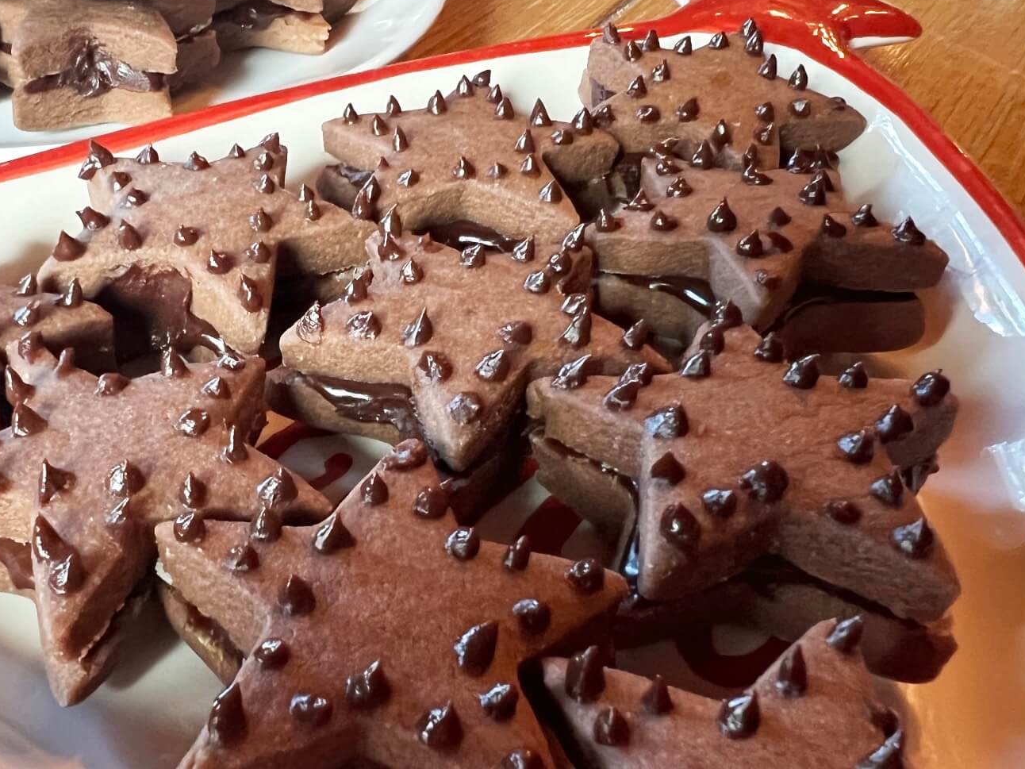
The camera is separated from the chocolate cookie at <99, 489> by 19.5 cm.
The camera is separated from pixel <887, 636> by 19.3 cm.
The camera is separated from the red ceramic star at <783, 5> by 32.1 cm.
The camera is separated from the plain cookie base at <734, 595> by 19.8 cm.
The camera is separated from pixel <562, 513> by 22.1 cm.
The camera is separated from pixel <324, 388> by 22.3 cm.
